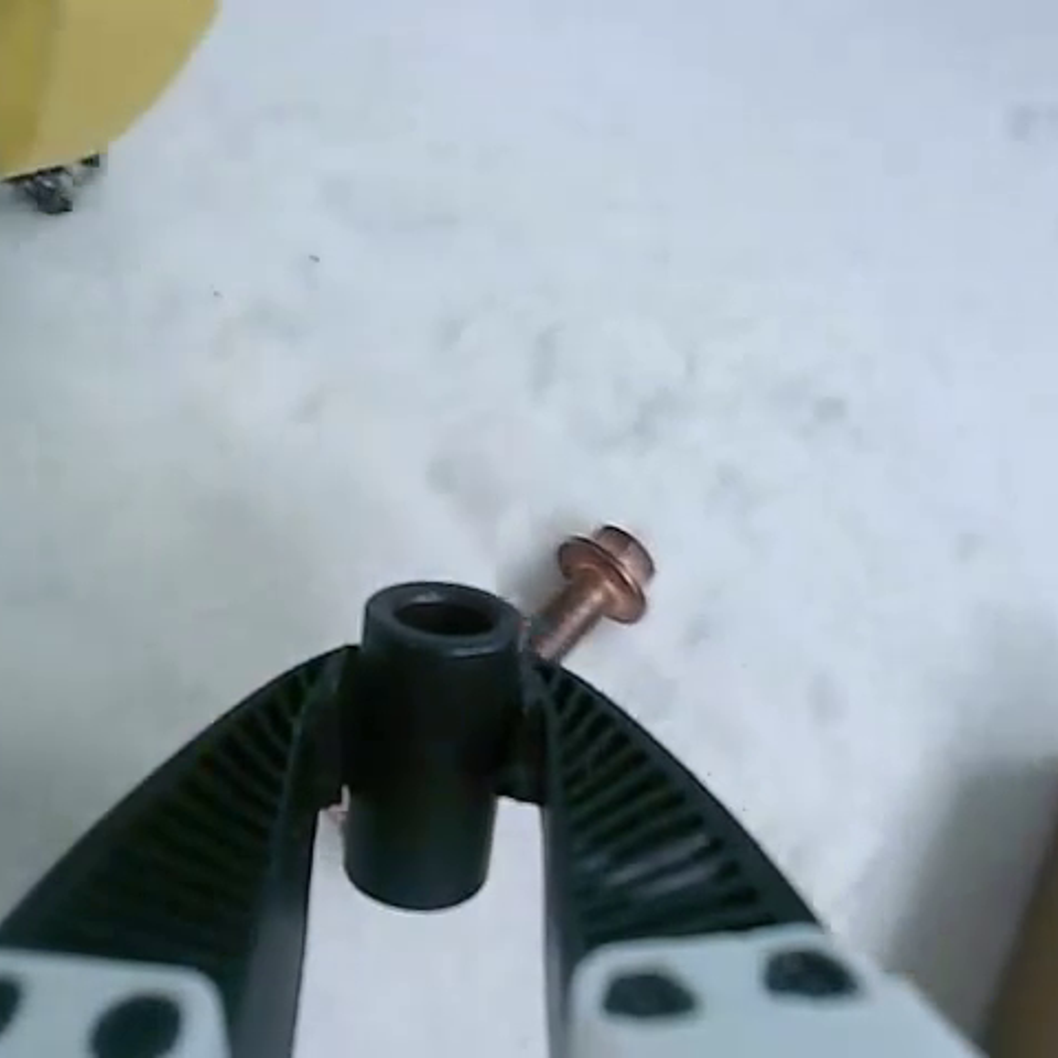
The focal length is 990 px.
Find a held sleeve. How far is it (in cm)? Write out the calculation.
Position in the image: (422, 761)
Edges: (440, 583), (440, 909)
Span in pixels = 909 - 583 = 326 px
Physical span: about 4.2 cm
Distance = focal length * physical span / span in pixels = 990 * 4.2 / 326 = 12.8 cm
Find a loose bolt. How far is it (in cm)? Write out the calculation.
Position in the image: (598, 583)
Edges: (578, 645), (620, 529)
Span in pixels = sqrt((620 - 578)^2 + (645 - 529)^2) = 123 px
Physical span: about 2.4 cm
Distance = focal length * physical span / span in pixels = 990 * 2.4 / 123 = 19.3 cm
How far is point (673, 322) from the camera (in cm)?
22.9
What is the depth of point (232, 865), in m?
0.092
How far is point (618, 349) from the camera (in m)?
0.223
